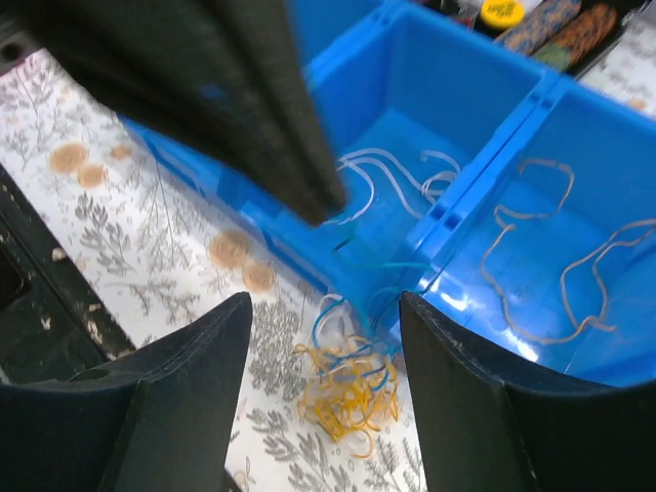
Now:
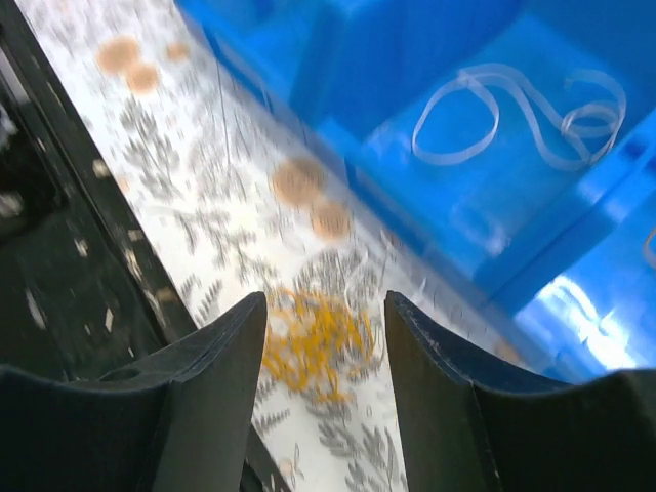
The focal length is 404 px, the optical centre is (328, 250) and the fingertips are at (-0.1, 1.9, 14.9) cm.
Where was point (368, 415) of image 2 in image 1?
[301, 425]
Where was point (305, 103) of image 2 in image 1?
[229, 192]
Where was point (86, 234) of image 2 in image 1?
[50, 311]
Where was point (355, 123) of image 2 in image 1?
[267, 203]
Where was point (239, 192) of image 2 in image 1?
[182, 262]
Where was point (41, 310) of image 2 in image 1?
[11, 381]
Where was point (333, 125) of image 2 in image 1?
[251, 206]
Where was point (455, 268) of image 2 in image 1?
[349, 301]
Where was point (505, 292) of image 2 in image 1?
[382, 314]
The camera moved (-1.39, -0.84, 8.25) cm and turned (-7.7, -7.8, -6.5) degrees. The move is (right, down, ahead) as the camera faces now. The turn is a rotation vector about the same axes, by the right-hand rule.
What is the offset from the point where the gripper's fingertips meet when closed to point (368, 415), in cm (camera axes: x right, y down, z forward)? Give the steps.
Same point in image 1: (301, 425)
Lens distortion: small
Without the rotation = (301, 425) rotated by (7.7, 7.8, 6.5) degrees = (340, 363)
Disparity in y = 363 - 415 = -52 px
Pixels from centre = 363 - 250 = 113 px
Depth = (focal length × move down - pixels from centre × move ahead) / disparity = (404 × (-0.84) - 113 × 8.25) / (-52) = (-339.36 - 932.25) / (-52) = -1271.61 / (-52) = 24.5 cm
Right of the camera = (x - centre x) × depth / focal length = (368 - 328) × 24.5 / 404 = 2.4 cm
Down from the camera = (y - centre y) × depth / focal length = (415 - 250) × 24.5 / 404 = 10.0 cm
Offset = (right, down, depth) - fingertips = (2.4, 10.0, 24.5) - (-0.1, 1.9, 14.9) = (2.5, 8.1, 9.6) cm
Between the fingers? no
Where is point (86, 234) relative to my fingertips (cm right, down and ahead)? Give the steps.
Same point in image 1: (50, 311)
Lens distortion: small
Without the rotation = (50, 311) rotated by (7.7, 7.8, 6.5) degrees = (124, 228)
Disparity in x = 124 - 86 = 38 px
Pixels from centre = 124 - 328 = -204 px
Depth = (focal length × move right - pixels from centre × move ahead) / disparity = (404 × (-1.39) - (-204) × 8.25) / 38 = (-561.56 - (-1683)) / 38 = 1121.44 / 38 = 29.5 cm
Right of the camera ≈ -17.9 cm
Down from the camera ≈ -1.2 cm
Offset = (right, down, depth) - fingertips = (-17.9, -1.2, 29.5) - (-0.1, 1.9, 14.9) = (-17.8, -3.1, 14.6) cm
Between the fingers? no
